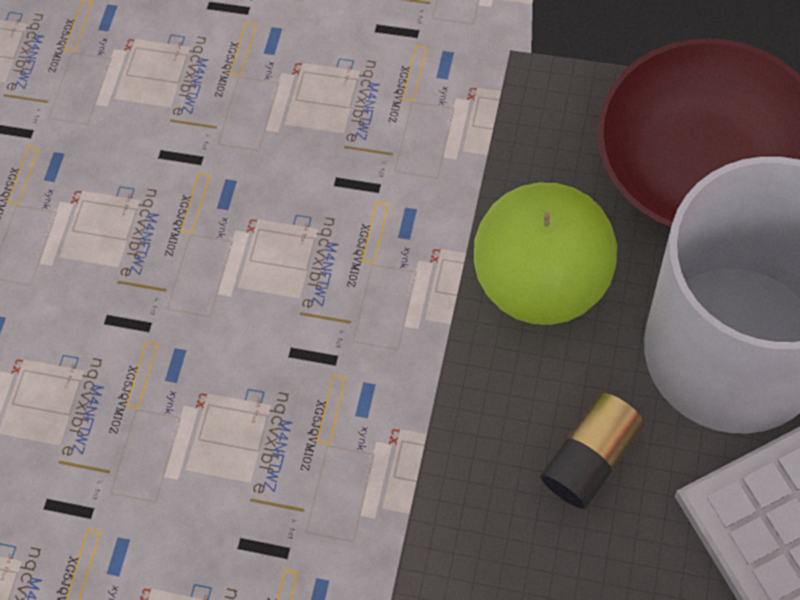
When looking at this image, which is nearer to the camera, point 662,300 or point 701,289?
point 662,300

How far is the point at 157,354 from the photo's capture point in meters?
1.672

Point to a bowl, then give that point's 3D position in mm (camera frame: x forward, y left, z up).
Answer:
(695, 119), at (686, -157, 96)

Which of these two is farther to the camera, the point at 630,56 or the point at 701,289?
the point at 630,56

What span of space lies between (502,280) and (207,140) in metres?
1.243

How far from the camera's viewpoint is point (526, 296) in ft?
1.992

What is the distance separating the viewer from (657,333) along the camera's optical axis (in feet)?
1.955

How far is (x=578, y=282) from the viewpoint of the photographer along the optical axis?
0.603 metres

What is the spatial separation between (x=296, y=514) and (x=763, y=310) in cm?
101.4

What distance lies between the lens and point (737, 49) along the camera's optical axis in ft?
2.216

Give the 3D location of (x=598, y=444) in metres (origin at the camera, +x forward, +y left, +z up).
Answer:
(0.598, -0.092, -0.067)

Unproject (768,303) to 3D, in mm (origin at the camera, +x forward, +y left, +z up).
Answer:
(642, -183, -2)

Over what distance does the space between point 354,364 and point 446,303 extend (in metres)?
0.143

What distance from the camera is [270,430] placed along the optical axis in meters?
1.619

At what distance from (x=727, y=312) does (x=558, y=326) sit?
84 mm

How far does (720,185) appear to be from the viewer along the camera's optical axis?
561 millimetres

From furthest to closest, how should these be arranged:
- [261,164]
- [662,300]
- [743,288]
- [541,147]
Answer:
[261,164] → [541,147] → [743,288] → [662,300]

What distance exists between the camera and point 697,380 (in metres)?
0.581
